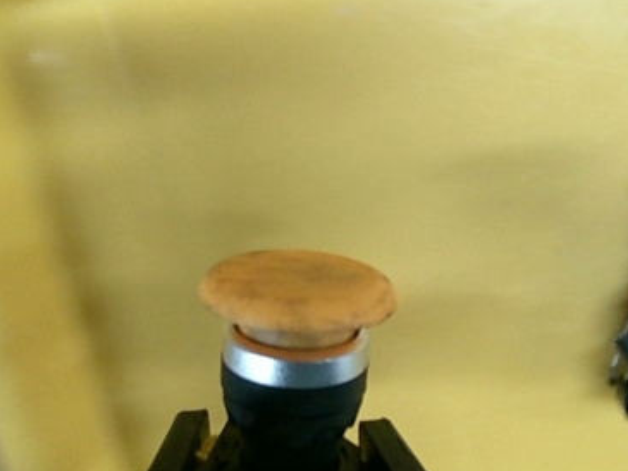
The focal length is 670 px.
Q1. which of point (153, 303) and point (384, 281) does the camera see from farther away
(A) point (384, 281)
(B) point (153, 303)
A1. B

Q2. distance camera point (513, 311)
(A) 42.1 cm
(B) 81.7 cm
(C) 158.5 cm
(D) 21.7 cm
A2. D

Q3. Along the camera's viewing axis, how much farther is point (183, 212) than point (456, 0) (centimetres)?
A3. 2.9 cm.

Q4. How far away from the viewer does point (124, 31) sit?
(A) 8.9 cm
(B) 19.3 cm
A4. B

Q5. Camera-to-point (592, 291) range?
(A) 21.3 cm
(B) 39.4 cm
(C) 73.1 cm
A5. A

